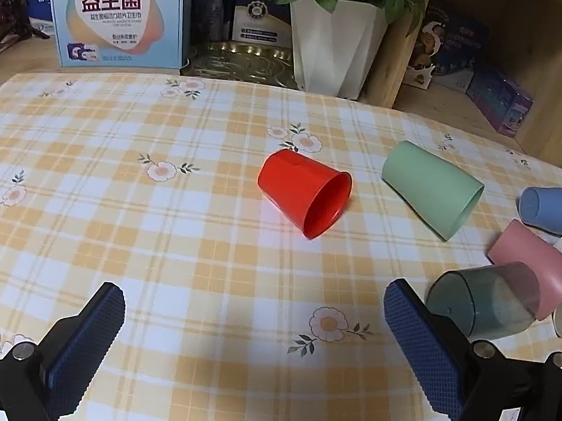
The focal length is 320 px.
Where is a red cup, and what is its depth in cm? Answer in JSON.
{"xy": [311, 193], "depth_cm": 25.1}
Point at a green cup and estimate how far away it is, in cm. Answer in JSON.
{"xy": [442, 193], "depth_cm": 27.8}
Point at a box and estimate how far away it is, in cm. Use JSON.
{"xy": [122, 4], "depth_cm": 46.9}
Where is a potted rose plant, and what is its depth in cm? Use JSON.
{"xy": [340, 20], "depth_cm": 39.9}
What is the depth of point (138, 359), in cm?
19.3
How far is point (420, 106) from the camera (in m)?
0.587
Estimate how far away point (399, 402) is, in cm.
18.4
